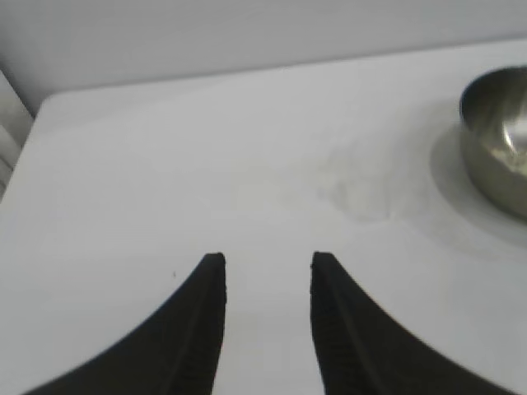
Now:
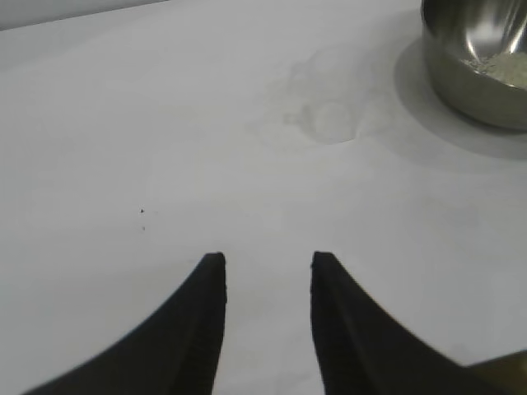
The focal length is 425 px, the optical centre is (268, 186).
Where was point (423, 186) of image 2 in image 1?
[457, 277]
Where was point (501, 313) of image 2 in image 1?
out of view
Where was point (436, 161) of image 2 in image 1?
[471, 252]
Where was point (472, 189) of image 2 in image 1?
[507, 286]
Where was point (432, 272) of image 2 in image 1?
hidden
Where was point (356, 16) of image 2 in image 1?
[394, 99]
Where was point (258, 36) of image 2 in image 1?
[299, 112]
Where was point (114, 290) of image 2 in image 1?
hidden
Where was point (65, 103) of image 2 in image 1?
[114, 163]
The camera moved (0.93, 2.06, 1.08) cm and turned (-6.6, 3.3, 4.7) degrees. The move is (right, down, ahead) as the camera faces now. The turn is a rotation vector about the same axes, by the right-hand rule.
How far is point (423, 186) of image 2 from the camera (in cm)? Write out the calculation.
Match in image 1: (457, 277)
Lens distortion: small
Corrected for the turn = (457, 277) rotated by (6.6, -3.3, -4.7) degrees = (430, 211)
Parallax in y = 211 - 186 = 25 px
Pixels from centre = 211 - 186 = 25 px
Depth = (focal length · move down - pixels from centre · move ahead) / parallax = (425 · 2.06 - 25 · 1.08) / 25 = (875.5 - 27) / 25 = 848.5 / 25 = 33.9 cm
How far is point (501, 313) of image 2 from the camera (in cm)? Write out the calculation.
Match in image 1: out of view, so can't triangulate
Estimated depth ≈ 27.8 cm
